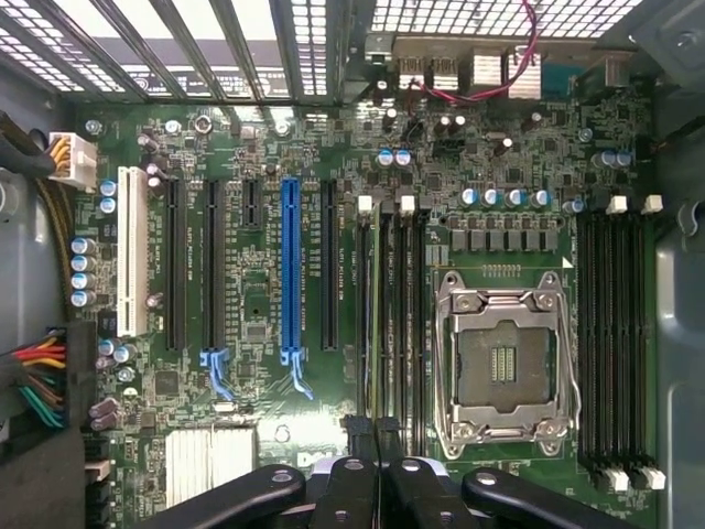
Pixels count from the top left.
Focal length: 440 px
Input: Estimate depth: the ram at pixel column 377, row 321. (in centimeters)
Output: ~23.5 centimeters
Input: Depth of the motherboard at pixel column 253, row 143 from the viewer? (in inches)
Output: ~9.3 inches
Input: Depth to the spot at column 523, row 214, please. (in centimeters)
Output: ~24.3 centimeters
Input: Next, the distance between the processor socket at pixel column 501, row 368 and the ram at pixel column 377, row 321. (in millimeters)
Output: ~74 millimeters
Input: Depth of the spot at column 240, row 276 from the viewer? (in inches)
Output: ~9.2 inches
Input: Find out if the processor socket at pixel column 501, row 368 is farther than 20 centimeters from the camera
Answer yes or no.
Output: yes
